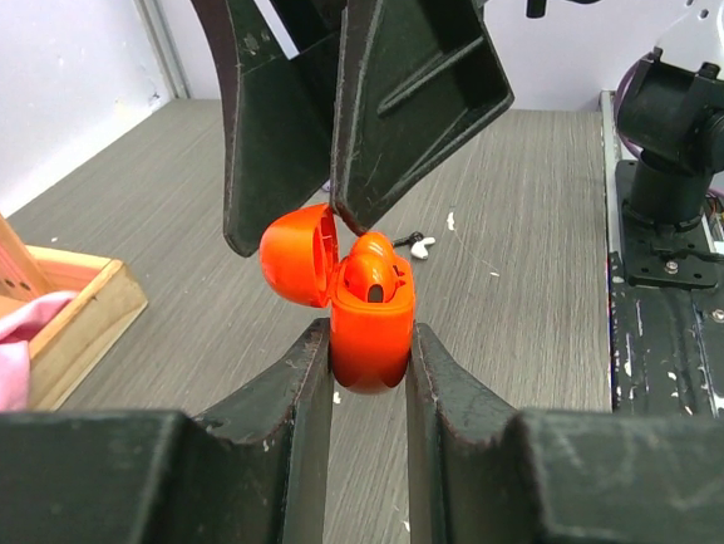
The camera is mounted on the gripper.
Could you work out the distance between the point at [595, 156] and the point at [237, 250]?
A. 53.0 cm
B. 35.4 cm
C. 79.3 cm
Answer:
A.
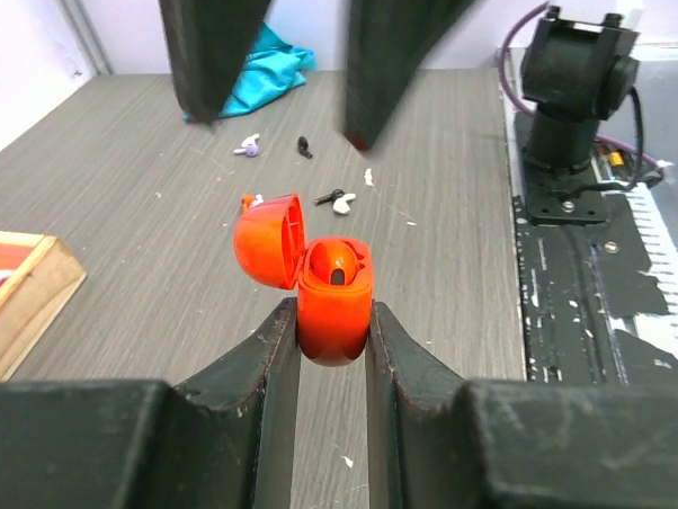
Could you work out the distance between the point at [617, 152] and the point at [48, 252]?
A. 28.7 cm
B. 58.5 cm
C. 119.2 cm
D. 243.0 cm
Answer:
B.
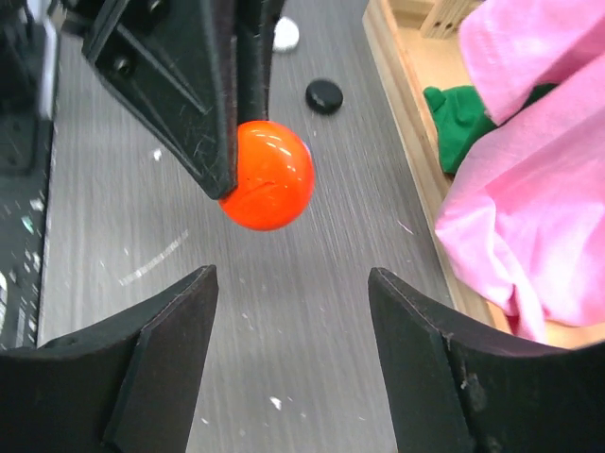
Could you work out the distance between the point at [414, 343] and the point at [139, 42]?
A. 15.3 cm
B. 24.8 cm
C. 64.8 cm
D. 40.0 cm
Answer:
A.
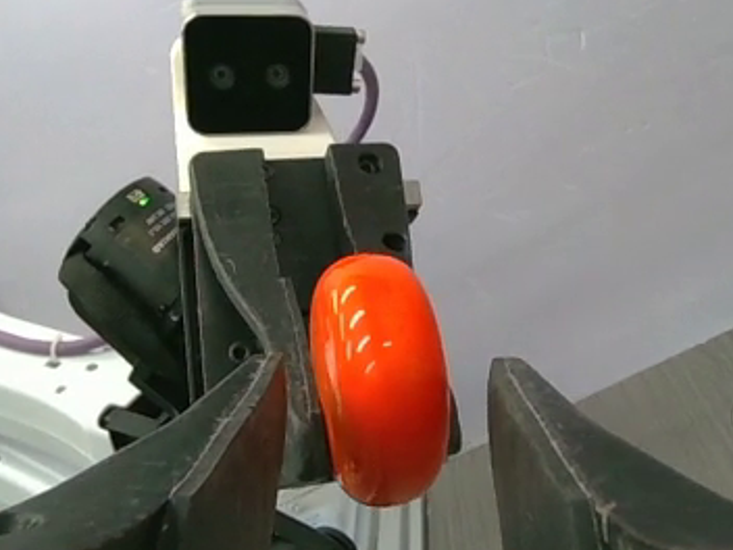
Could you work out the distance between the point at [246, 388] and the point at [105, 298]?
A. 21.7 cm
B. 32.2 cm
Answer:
A.
